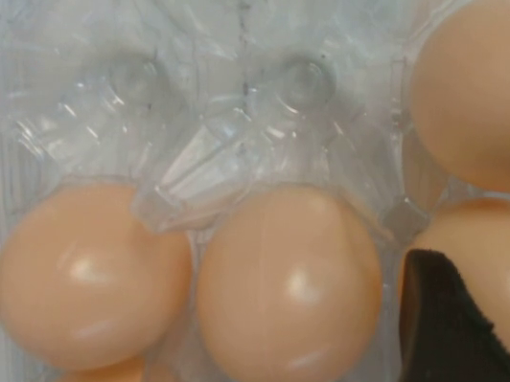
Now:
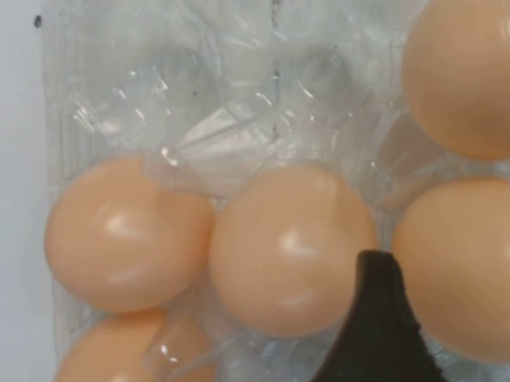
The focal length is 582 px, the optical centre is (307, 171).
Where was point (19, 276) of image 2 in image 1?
out of view
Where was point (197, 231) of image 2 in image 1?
[179, 270]
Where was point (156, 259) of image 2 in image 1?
[134, 308]
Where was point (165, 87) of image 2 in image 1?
[118, 100]
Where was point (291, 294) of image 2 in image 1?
[301, 341]
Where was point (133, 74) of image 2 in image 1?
[81, 86]
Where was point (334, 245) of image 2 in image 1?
[344, 283]
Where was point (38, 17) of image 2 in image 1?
out of view
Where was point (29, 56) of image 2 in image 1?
out of view
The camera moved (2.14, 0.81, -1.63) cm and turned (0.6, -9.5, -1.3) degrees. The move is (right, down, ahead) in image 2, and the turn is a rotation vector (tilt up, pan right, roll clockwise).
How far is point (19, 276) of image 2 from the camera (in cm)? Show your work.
Same point in image 1: out of view, so can't triangulate
Depth ≈ 23.2 cm
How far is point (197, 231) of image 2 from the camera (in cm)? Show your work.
Same point in image 1: (179, 270)
Lens distortion: small
Corrected for the turn = (179, 270) rotated by (-0.6, 9.5, 1.3) degrees = (275, 272)
Parallax in x = 275 − 197 = 78 px
Pixels from centre = 275 − 307 = -32 px
Depth = (focal length × move right − pixels from centre × move ahead) / parallax = (582 × 2.14 − (-32) × (-1.63)) / 78 = (1245.48 − 52.16) / 78 = 1193.32 / 78 = 15.3 cm
